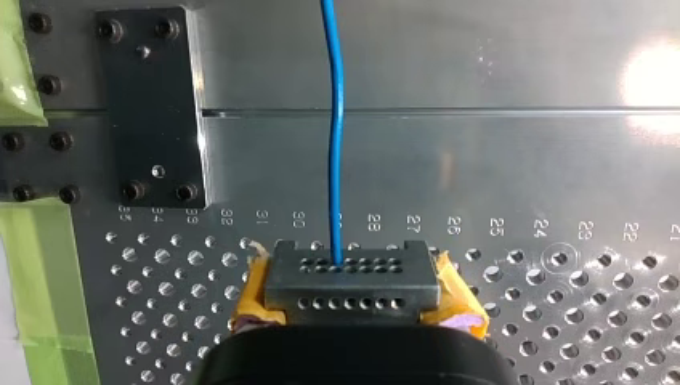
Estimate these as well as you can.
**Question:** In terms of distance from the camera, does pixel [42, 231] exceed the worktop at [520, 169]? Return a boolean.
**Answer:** True

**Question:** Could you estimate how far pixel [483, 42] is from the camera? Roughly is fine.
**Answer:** 215mm

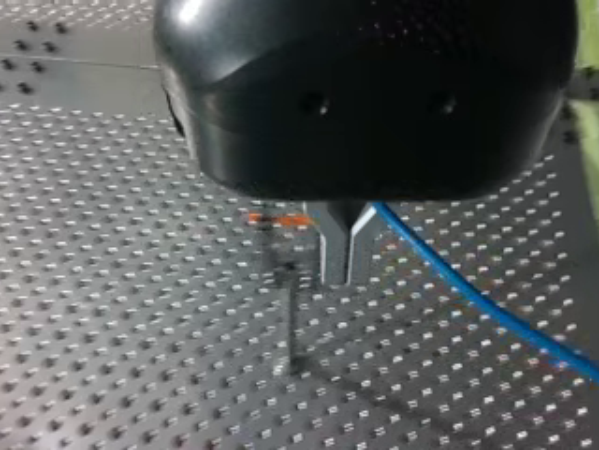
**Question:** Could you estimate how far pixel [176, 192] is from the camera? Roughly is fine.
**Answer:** 469mm

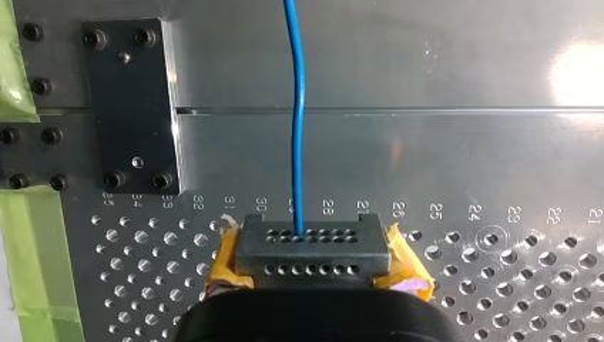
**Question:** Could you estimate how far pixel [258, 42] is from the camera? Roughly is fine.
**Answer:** 230mm

